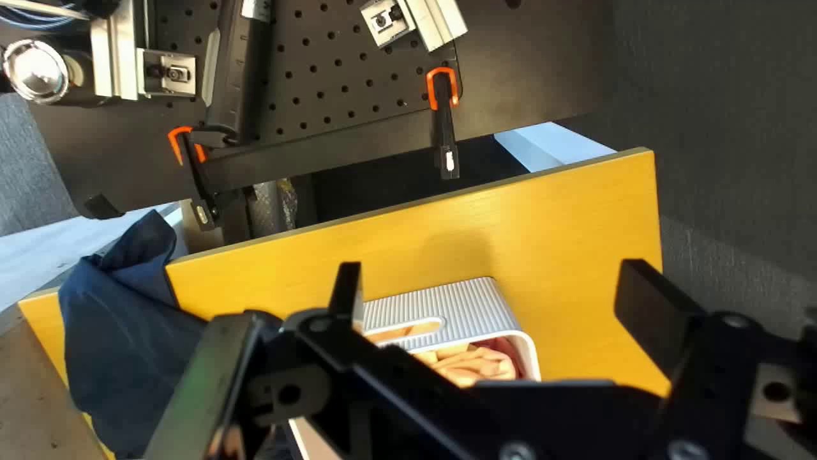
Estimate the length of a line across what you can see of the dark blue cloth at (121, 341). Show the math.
True size ≈ 20.1 cm
Opposite edges: (66, 360), (196, 317)
Size in pixels = √((196 - 66)² + (360 - 317)²) = 137 px
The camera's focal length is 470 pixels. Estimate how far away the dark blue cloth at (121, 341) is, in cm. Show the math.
Depth = focal length × true size / size in pixels = 470 × 20.1 / 137 = 69.0 cm
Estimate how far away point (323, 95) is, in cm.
52.1
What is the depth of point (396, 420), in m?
0.086
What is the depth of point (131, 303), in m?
0.647
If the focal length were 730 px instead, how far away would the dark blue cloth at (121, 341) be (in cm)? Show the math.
Depth = focal length × true size / size in pixels = 730 × 20.1 / 137 = 107.1 cm
